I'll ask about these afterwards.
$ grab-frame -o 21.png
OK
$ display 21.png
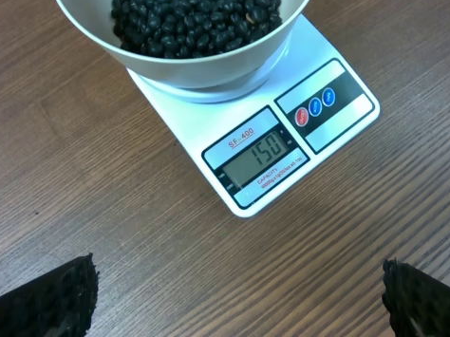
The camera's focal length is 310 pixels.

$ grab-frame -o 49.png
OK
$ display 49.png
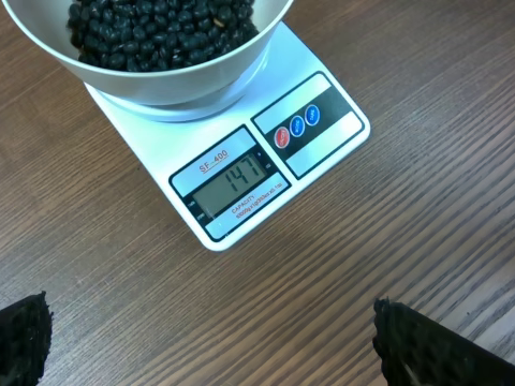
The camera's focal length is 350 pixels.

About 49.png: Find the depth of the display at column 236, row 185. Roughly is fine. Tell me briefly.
The display at column 236, row 185 appears at a camera distance of 24cm.

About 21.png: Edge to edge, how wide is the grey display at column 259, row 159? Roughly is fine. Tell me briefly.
The span of the grey display at column 259, row 159 from edge to edge is 2cm.

